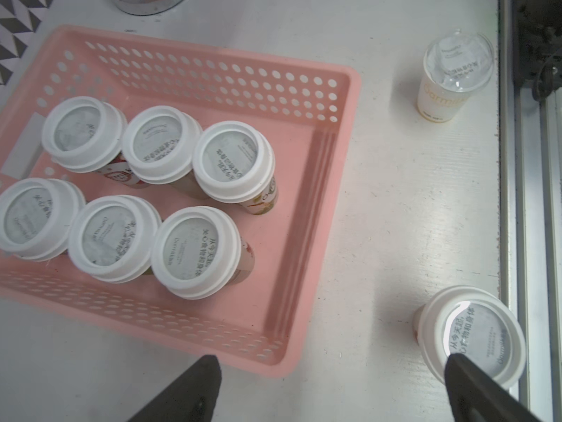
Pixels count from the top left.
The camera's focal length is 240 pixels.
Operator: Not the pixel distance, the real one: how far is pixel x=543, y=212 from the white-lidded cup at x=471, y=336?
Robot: Just about 18.6 centimeters.
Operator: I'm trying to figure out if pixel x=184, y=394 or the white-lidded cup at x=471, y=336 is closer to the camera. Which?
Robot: Closer: pixel x=184, y=394
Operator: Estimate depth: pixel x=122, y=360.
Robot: Its depth is about 27.7 centimeters.
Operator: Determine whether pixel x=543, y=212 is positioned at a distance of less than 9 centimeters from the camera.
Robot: No
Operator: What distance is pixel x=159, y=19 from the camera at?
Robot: Roughly 42.7 centimeters from the viewpoint.
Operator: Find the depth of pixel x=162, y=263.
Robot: About 21.3 centimeters.
